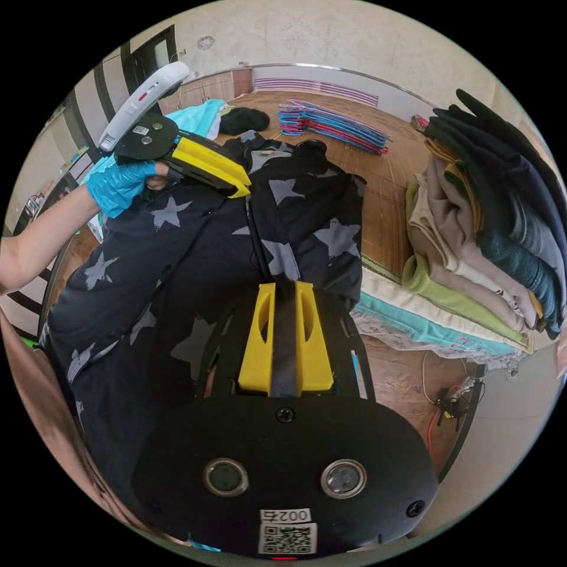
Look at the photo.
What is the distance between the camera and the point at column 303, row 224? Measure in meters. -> 0.223 m
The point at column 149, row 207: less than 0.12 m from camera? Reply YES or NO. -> NO
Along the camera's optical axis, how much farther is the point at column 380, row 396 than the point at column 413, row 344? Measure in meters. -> 0.282 m
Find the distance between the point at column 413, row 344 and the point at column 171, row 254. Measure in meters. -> 0.562 m
